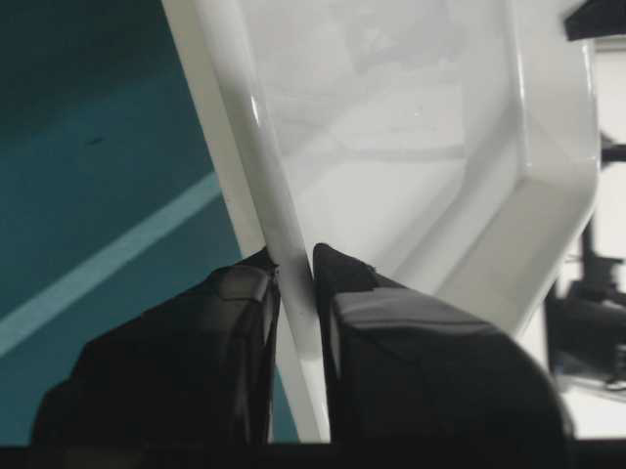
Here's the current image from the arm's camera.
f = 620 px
Prompt: Estimate depth: the spot at (47, 274). Answer in millimeters. Roughly is fine. Answer in JSON.
Response: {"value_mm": 232}

Prompt: Distance between the spot at (124, 21) and the spot at (47, 274) please
Answer in millimeters. Roughly is fine. Answer in JSON.
Response: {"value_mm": 102}

Prompt: What is the direct line distance between the spot at (608, 336) and the spot at (98, 176), in millimeters? Roughly is fine. Answer in JSON.
Response: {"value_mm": 680}

Prompt: Let me know whether the spot at (608, 336) is farther from the camera than 500 mm. Answer in JSON.
Response: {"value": true}

Prompt: What distance separates the spot at (98, 176) from the camera, in millimeters? Roughly is fine. Answer in JSON.
Response: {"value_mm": 243}

Prompt: Guess how far the spot at (124, 21) is from the lens. Answer in millimeters. Roughly is fine. Answer in JSON.
Response: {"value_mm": 242}

